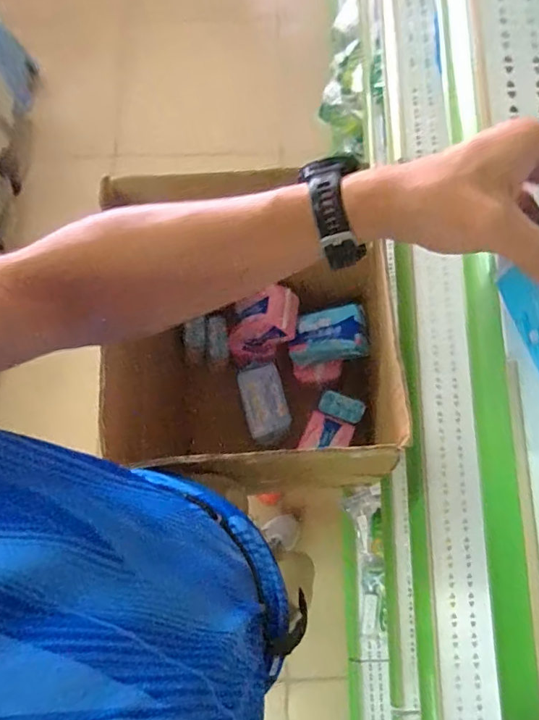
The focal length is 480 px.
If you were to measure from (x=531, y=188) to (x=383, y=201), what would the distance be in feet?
0.41

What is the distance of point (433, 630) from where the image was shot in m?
0.54

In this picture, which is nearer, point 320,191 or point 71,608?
point 71,608

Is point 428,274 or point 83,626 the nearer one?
point 83,626

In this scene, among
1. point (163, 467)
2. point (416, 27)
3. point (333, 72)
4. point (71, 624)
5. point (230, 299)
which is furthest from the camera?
point (333, 72)

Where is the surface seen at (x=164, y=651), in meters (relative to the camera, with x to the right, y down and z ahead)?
(-0.061, 0.173, 0.264)

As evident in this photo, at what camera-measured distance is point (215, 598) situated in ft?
1.16

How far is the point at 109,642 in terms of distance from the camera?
240mm

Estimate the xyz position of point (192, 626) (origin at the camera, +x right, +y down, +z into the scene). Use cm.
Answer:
(-5.0, 18.2, 30.3)

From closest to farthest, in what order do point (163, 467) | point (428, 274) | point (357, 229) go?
point (357, 229) < point (163, 467) < point (428, 274)

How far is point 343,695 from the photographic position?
1.14 metres

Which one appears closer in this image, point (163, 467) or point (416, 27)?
point (163, 467)

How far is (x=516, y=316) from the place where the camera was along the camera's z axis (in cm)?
32.1

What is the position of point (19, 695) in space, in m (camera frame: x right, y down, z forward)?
(-0.103, 0.141, 0.191)

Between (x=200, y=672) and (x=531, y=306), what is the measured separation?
1.044 feet

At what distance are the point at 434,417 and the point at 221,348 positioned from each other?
50.9cm

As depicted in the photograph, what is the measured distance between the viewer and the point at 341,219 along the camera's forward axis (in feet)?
1.02

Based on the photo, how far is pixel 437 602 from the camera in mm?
550

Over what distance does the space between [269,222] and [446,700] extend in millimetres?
577

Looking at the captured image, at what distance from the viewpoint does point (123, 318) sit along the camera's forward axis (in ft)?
1.19

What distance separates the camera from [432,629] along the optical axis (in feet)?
1.77

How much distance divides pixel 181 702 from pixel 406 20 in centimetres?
133.4
